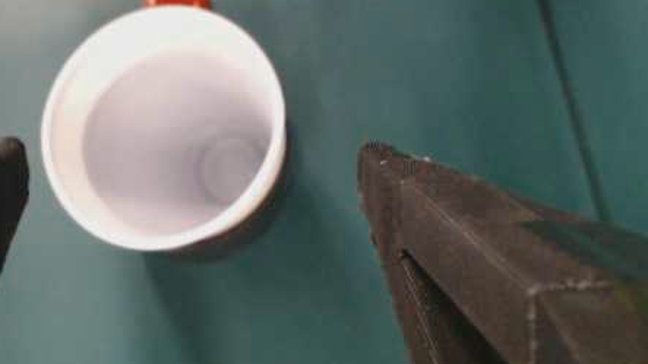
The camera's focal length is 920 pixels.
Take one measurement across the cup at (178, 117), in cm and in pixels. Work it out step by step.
True size ≈ 7.9 cm
Endpoints: (79, 223), (253, 39)
Size in pixels = √((253 - 79)² + (223 - 39)²) = 253 px
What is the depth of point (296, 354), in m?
0.354
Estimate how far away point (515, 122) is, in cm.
36.7
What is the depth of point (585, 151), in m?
0.363
